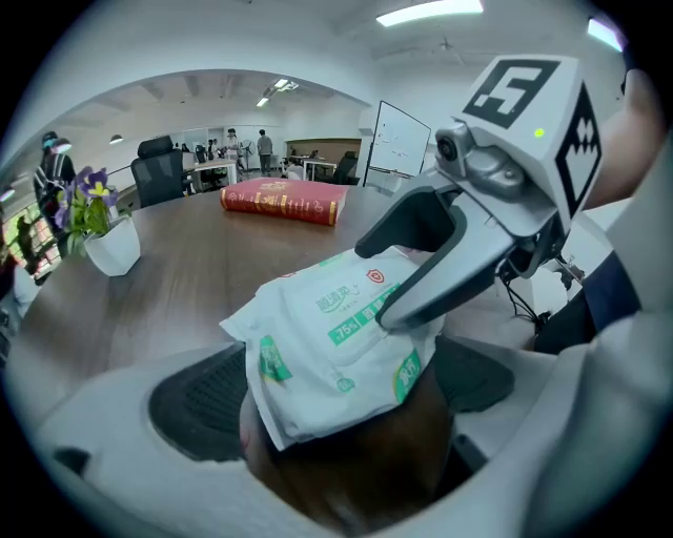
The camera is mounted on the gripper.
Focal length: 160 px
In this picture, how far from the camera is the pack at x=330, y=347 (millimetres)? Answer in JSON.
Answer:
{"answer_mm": 93}
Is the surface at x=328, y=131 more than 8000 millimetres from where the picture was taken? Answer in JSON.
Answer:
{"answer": false}
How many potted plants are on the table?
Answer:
One
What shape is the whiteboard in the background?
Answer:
Rectangular
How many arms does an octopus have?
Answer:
Eight
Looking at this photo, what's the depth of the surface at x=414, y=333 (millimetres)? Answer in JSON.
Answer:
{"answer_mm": 108}
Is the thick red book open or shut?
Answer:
The red book is shut.
